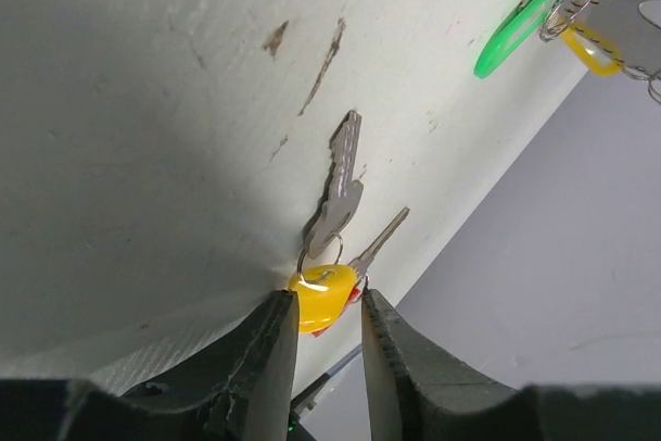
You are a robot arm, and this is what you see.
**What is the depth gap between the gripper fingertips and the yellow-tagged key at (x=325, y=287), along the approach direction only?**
0.006 m

